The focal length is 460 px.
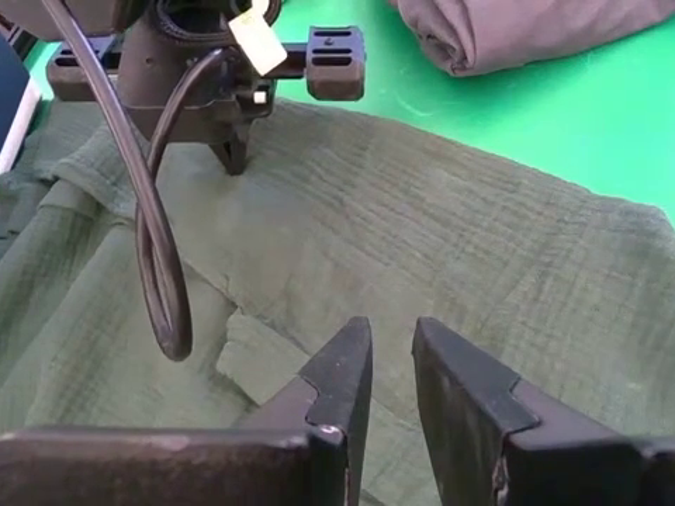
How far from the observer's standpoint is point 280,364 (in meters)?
0.236

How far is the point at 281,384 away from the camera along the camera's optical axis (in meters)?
0.231

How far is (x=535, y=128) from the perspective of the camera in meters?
0.285

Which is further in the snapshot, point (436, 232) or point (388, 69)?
point (388, 69)

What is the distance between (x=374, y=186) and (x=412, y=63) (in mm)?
120

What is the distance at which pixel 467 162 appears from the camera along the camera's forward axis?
26.3 centimetres

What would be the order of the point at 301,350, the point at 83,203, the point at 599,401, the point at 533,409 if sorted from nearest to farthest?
the point at 533,409
the point at 599,401
the point at 301,350
the point at 83,203

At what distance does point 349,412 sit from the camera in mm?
62

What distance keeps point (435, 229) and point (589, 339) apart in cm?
9.2

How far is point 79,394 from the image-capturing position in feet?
0.853

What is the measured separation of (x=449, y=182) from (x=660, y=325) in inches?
4.89

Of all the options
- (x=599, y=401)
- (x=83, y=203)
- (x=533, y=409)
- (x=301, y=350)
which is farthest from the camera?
(x=83, y=203)

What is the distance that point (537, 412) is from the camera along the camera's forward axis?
2.42 inches

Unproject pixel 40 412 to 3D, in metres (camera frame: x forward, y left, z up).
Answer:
(0.257, 0.170, -0.092)

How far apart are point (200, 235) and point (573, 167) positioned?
0.232 m

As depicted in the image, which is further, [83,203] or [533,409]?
[83,203]

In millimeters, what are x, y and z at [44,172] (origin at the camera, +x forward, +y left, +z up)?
(373, 243, 67)

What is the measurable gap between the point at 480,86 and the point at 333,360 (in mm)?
287

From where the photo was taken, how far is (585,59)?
29.9cm

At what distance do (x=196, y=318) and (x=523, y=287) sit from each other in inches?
7.13

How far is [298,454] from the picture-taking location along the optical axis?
0.035 metres

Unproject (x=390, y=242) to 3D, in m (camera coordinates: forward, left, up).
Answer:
(0.257, -0.030, 0.006)
